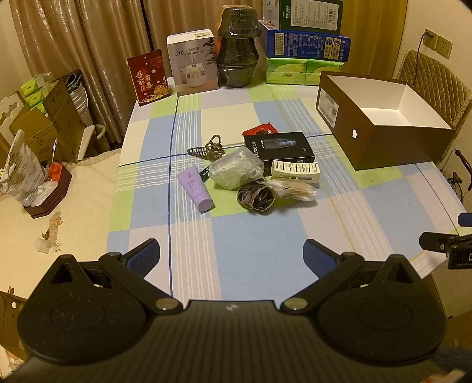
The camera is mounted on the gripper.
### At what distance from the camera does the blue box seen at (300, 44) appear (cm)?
54.0 cm

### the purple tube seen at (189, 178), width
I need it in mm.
33 mm

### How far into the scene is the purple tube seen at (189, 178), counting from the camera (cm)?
39.8 cm

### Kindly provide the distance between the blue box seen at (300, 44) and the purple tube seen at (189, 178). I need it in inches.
20.7 in

